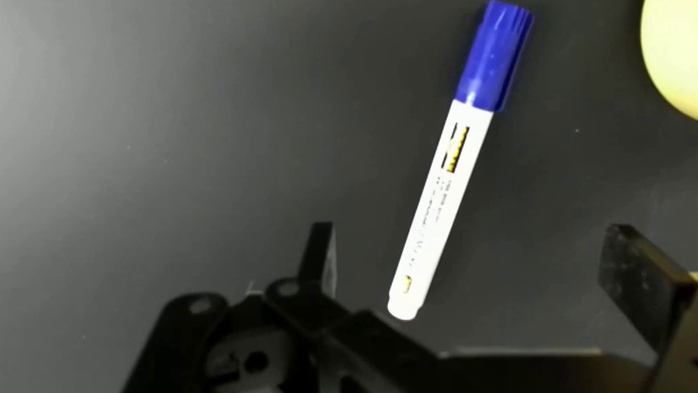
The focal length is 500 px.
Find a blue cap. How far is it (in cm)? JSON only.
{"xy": [506, 24], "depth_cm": 17.2}
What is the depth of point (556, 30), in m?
0.191
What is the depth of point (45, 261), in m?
0.206
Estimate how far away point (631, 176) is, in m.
0.217
